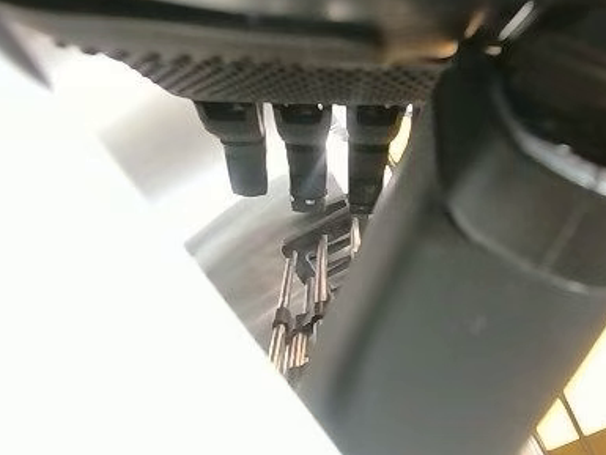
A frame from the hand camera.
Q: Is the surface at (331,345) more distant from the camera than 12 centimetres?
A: no
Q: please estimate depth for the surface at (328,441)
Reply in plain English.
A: Along the camera's viewing axis, the surface at (328,441) is 7 centimetres out.
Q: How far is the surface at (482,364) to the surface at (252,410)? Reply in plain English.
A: The surface at (252,410) lies at a distance from the surface at (482,364) of about 3 centimetres.
